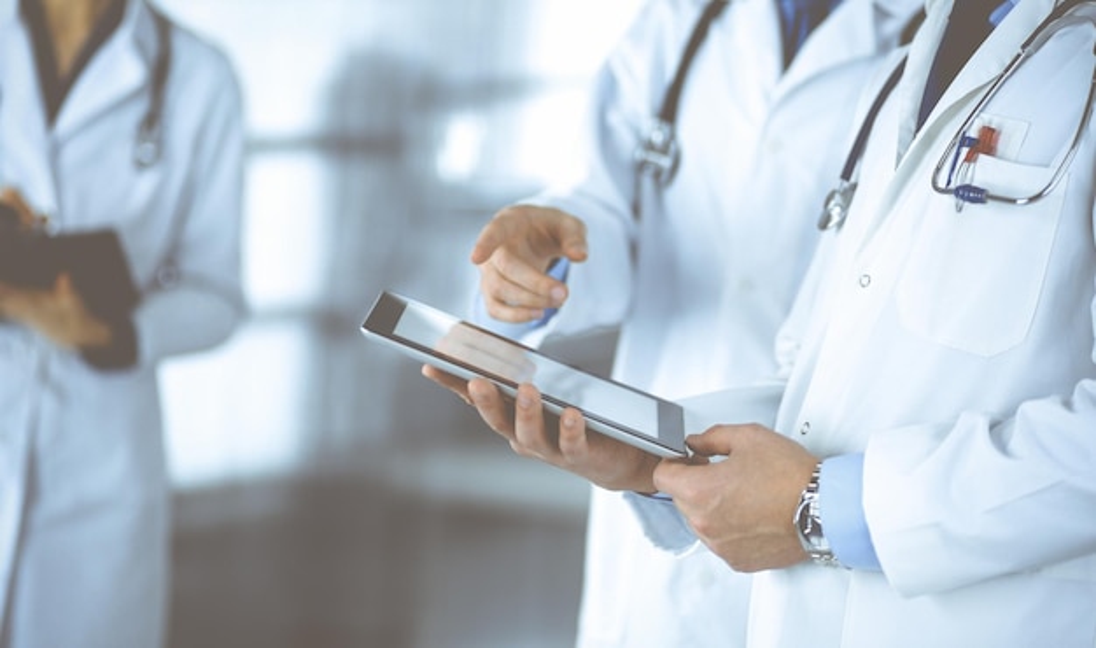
* **less depth (the stethoscope located at x=156, y=98 vs the black stethoscope tubing located at x=855, y=156):** black stethoscope tubing
* **the black stethoscope tubing located at x=855, y=156 real width (metres):** 0.01
* **the wristwatch range from camera (metres):** 1.30
* **the wristwatch located at x=813, y=524 / the coat sleeve located at x=203, y=235 distance (metres):** 0.99
* **depth of the coat sleeve located at x=203, y=235 (metres):** 2.07
* **range to the shirt cuff located at x=846, y=512 (metres):** 1.29
